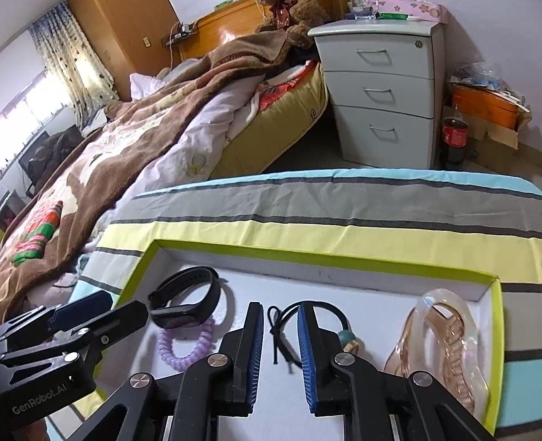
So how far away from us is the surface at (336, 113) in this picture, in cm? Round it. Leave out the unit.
90
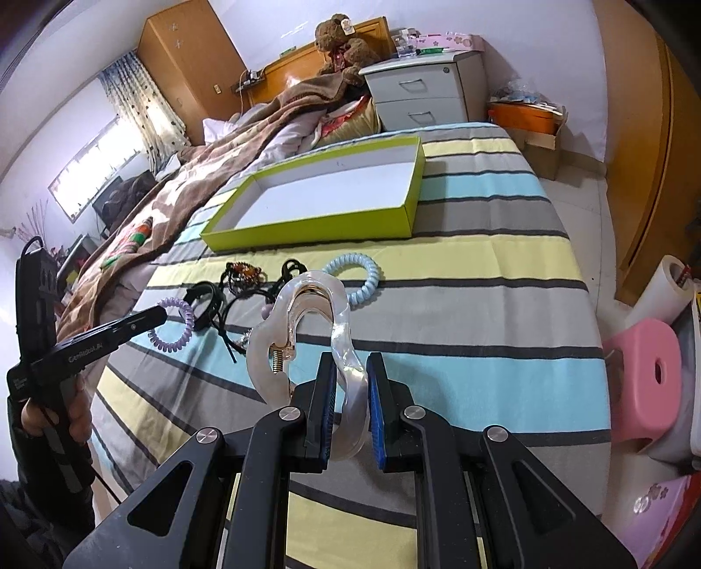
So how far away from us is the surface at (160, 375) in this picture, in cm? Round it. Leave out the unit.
23
